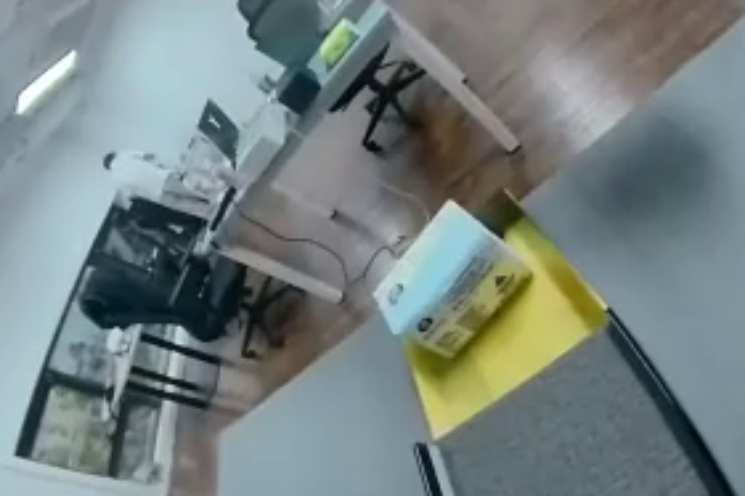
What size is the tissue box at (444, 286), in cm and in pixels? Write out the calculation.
True size ≈ 12.7 cm
Edge pixels: (399, 335), (494, 234)
Size in the image = √((494 − 399)² + (335 − 234)²) = 139 px
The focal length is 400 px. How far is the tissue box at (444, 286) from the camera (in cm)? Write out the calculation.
Distance from the camera = focal length × true size / size in the image = 400 × 12.7 / 139 = 36.5 cm
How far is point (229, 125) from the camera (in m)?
1.828
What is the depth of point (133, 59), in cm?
379.5
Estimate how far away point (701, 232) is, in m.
0.267
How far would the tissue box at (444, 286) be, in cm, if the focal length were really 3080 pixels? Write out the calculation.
Distance from the camera = focal length × true size / size in the image = 3080 × 12.7 / 139 = 281.4 cm
